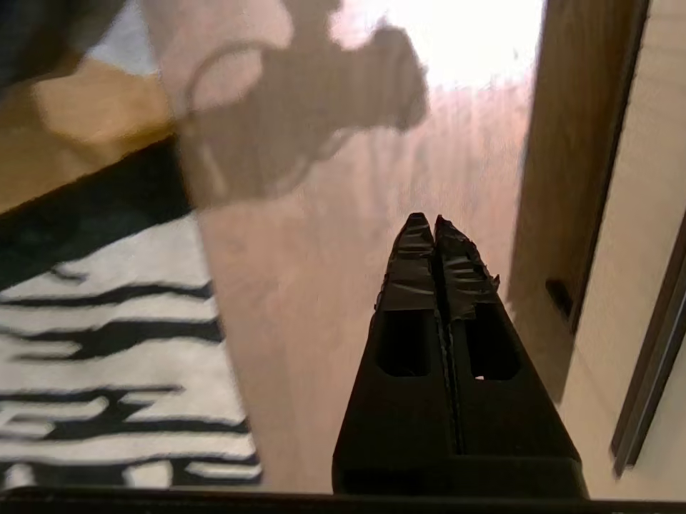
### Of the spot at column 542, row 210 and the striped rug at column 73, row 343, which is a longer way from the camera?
The striped rug at column 73, row 343

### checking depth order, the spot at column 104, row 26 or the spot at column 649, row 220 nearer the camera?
The spot at column 649, row 220

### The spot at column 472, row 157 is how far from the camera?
0.512 m

